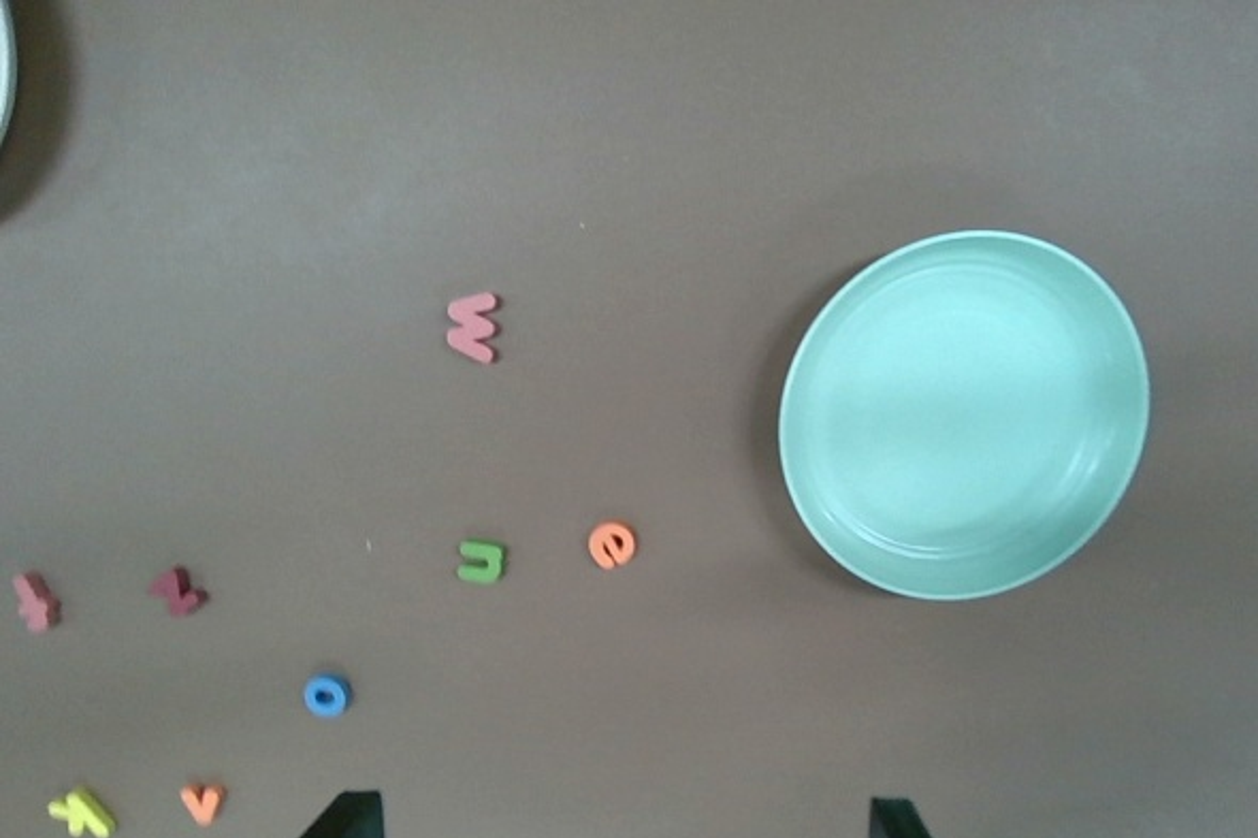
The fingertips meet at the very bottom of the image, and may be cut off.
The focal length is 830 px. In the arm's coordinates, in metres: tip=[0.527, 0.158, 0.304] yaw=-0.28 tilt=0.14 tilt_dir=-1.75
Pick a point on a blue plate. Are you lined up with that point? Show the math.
Blue plate: at (969, 395)
Going straight down, the gripper lands at: (653, 478)
Offset right in the picture ≈ 0.174 m
Offset up in the picture ≈ 0.045 m
Picture right, in the arm's axes = (cos(yaw), sin(yaw)) = (cos(-0.28), sin(-0.28)) = (0.961, -0.276)
Picture up, in the arm's axes = (-sin(yaw), cos(yaw)) = (0.276, 0.961)
Move = offset right · picture right + offset up · picture up = 0.174 · (0.961, -0.276) + 0.045 · (0.276, 0.961) = (0.180, -0.005) m
Target = tip + move = (0.527, 0.158) + (0.180, -0.005) = (0.707, 0.153) m
Distance to move = √(0.180² + (-0.005)²) = 0.180 m
Lined up (within 0.02 m)? 0.180 ≥ 0.02, so no
